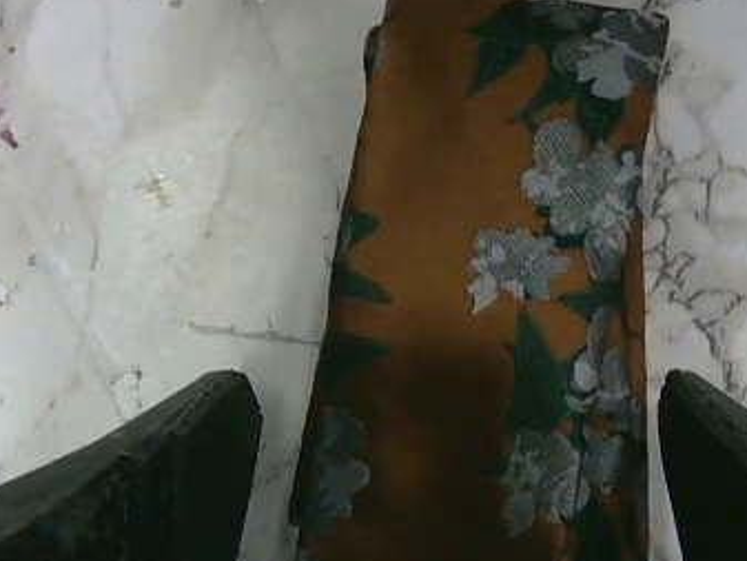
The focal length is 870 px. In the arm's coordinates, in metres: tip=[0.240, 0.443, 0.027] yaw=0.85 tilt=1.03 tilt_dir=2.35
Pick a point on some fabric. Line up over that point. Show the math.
Fabric: pixel (471, 491)
Where the gripper would land: (451, 394)
Error right in the image ~ 0.000 m
Error up in the image ~ -0.013 m
Image right, in the arm's axes = (cos(yaw), sin(yaw)) = (cos(0.85), sin(0.85)) = (0.660, 0.751)
Image up, in the arm's axes = (-sin(yaw), cos(yaw)) = (-0.751, 0.660)
Move = error right * image right + error up * image up = 0.000 * (0.660, 0.751) + (-0.013) * (-0.751, 0.660) = (0.010, -0.009) m
Goal = tip + move = (0.240, 0.443) + (0.010, -0.009) = (0.250, 0.434) m
Length of the move = sqrt(0.010**2 + (-0.009)**2) = 0.013 m
Lined up to begin with (within 0.02 m)? 0.013 < 0.02, so yes
